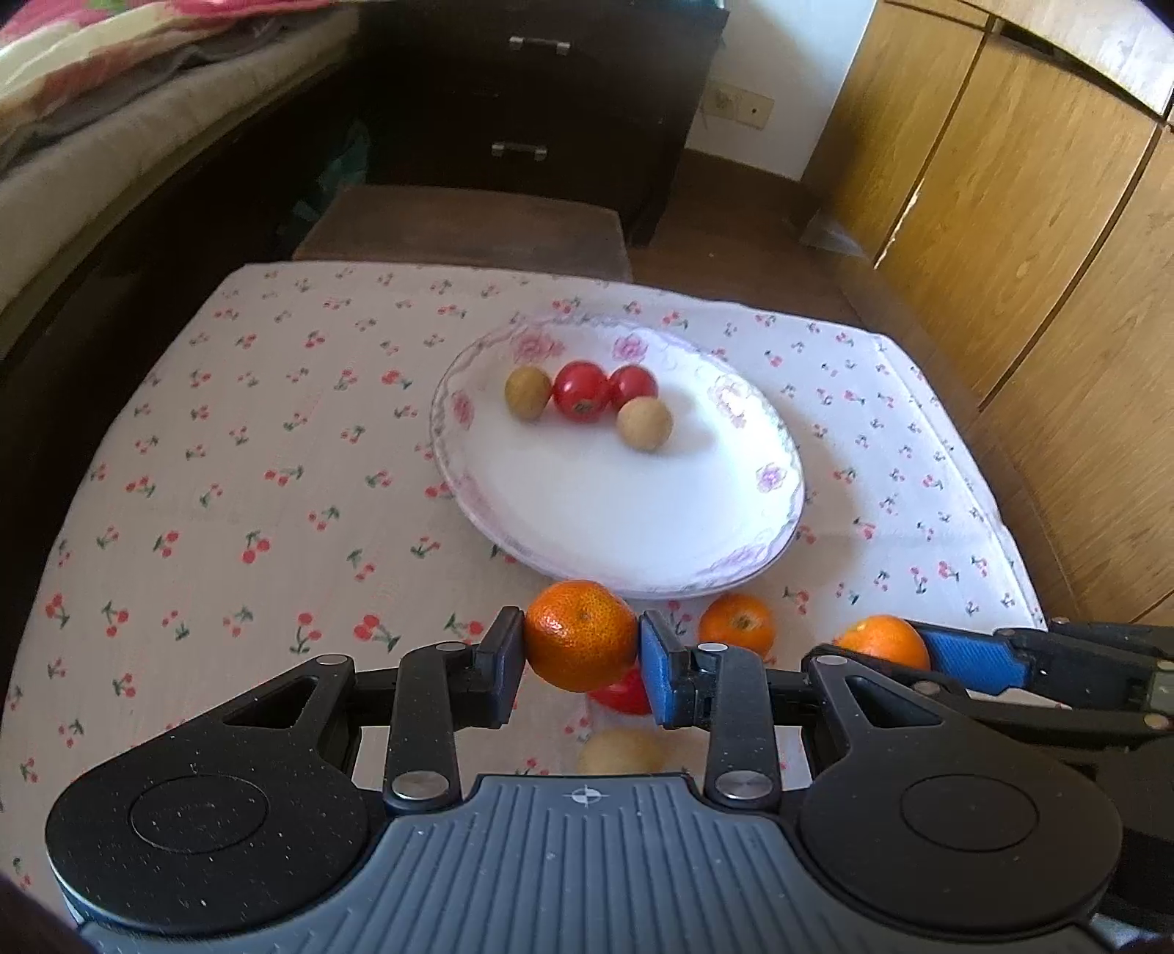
A gripper closing on the pale longan @ x=527, y=385 needs an opening of about 24 mm.
Of the pale longan @ x=527, y=385 and the cherry-print cloth, nearest the camera position is the cherry-print cloth.
The 3D distance between the plate @ x=690, y=518 and the cherry-print cloth @ x=263, y=514 comes to 208 mm.
